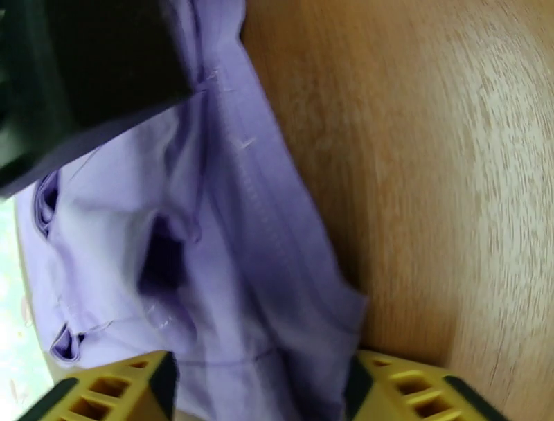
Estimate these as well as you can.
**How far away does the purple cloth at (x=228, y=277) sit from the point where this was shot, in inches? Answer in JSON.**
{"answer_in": 4}

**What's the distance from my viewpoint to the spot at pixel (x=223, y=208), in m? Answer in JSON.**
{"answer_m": 0.10}

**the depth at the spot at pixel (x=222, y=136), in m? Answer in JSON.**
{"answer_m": 0.10}

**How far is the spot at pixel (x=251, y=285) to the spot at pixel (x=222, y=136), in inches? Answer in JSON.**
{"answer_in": 2}

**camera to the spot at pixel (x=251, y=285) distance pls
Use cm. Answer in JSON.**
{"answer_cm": 10}

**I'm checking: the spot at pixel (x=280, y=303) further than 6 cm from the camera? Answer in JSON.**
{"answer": true}

